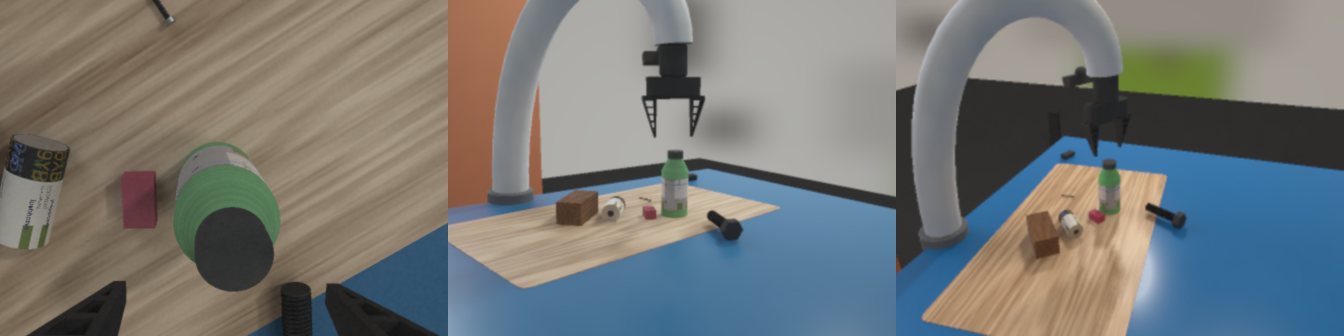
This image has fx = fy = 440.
Would you say the bottle at (226, 217) or the battery at (30, 191) is farther from the camera?
=> The battery
Would you say the spot at (292, 239) or the bolt at (155, 0) is farther from the camera?
=> The spot at (292, 239)
Would you say the spot at (96, 4) or the spot at (7, 332) is farther from the camera?
=> The spot at (7, 332)
If you measured straight from the block at (139, 199) to the bolt at (155, 0) with a ruler, what would you get? I need it in inches. A rough figure will do. Spell it out.
=> Five inches
Report the depth value at the spot at (379, 5). I need it in inches. A rough figure will do. Spell it out.
=> Ten inches
